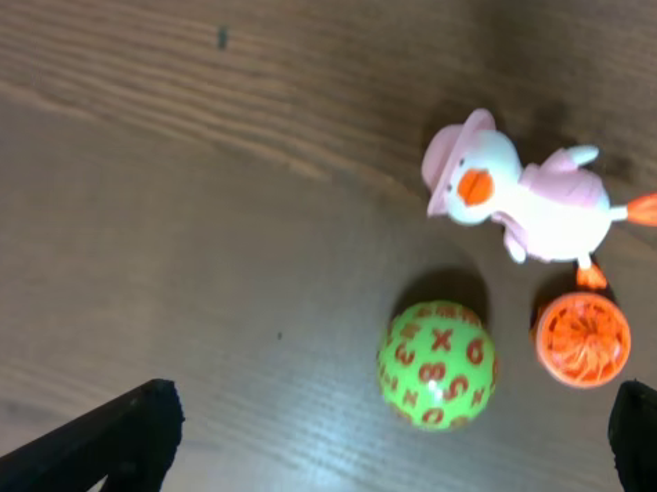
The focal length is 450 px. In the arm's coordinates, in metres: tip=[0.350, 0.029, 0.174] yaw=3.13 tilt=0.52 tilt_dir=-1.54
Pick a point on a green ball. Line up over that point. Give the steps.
Green ball: pixel (437, 361)
Where the gripper would land: (392, 329)
Error right in the image: about 0.022 m
Error up in the image: about -0.013 m
Image right, in the arm's axes = (cos(yaw), sin(yaw)) = (cos(3.13), sin(3.13)) = (-1.000, 0.012)
Image up, in the arm's axes = (-sin(yaw), cos(yaw)) = (-0.012, -1.000)
Move = error right * image right + error up * image up = 0.022 * (-1.000, 0.012) + (-0.013) * (-0.012, -1.000) = (-0.022, 0.013) m
Target = tip + move = (0.350, 0.029) + (-0.022, 0.013) = (0.328, 0.042) m
Distance to move = sqrt((-0.022)^2 + 0.013^2) = 0.026 m
Already lined up (within 0.02 m)? 0.026 >= 0.02, so no
